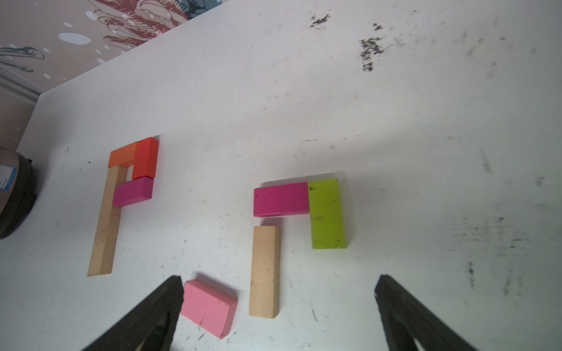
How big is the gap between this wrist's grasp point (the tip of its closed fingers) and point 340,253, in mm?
107

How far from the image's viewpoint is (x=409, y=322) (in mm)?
73

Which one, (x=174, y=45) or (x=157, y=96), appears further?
(x=174, y=45)

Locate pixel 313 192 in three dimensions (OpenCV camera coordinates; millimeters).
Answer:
(33, 17, 195)

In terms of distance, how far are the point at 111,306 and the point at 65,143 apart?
1.212 feet

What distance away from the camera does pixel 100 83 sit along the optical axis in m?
0.451

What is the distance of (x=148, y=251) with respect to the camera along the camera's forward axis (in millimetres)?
261

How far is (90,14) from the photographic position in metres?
0.423

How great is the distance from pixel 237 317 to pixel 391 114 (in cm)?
25.1

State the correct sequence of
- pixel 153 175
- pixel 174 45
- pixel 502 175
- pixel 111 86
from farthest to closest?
1. pixel 111 86
2. pixel 174 45
3. pixel 153 175
4. pixel 502 175

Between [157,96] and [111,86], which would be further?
[111,86]

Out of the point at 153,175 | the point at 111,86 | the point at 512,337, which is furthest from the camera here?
the point at 111,86

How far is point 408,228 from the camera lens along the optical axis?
173 millimetres

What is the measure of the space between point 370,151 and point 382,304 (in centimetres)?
14.4

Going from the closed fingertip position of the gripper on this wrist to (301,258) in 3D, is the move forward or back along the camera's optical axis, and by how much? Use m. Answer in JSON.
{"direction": "forward", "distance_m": 0.099}

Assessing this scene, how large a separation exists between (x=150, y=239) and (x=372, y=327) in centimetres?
27.2

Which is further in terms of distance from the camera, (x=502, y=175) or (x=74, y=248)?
(x=74, y=248)

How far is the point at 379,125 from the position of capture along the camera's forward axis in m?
0.208

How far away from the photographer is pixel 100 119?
404 millimetres

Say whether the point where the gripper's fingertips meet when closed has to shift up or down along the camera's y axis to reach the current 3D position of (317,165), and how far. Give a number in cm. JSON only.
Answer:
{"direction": "up", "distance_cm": 5.9}

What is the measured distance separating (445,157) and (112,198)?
0.419 meters

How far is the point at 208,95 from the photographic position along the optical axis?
1.028 ft

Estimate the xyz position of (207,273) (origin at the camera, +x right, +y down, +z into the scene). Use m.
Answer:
(-0.081, 0.106, 0.223)

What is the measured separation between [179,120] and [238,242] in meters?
0.214

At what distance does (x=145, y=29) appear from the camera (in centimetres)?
45.2

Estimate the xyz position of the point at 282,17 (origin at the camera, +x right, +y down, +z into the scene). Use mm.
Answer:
(4, -229, 310)

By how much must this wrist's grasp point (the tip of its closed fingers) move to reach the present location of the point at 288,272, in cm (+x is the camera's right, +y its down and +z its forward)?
(0.8, 4.0, 9.9)
